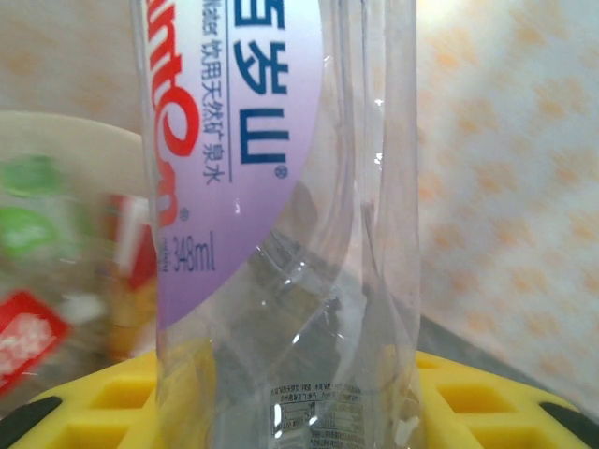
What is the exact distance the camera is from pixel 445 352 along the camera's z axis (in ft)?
2.091

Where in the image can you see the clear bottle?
(282, 235)

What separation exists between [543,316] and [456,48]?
451mm

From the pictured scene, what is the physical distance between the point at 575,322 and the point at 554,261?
0.121 m

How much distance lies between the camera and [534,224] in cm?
53.3

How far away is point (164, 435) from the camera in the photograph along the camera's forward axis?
2.36 inches

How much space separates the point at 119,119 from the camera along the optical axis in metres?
0.453

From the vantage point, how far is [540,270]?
0.564m

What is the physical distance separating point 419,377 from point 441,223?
56.5 centimetres

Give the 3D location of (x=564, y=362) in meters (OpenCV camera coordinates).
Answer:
(0.465, 0.236, 0.628)

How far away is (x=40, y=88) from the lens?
34.2cm

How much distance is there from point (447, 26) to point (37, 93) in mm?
463

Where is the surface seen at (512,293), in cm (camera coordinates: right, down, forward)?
(36.0, 11.2, 60.4)

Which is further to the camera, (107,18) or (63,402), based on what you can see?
(107,18)

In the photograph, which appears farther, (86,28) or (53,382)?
(86,28)

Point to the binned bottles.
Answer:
(37,220)

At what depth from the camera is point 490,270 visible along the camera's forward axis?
600 millimetres

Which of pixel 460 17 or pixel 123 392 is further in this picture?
pixel 460 17

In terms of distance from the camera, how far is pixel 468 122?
1.643ft
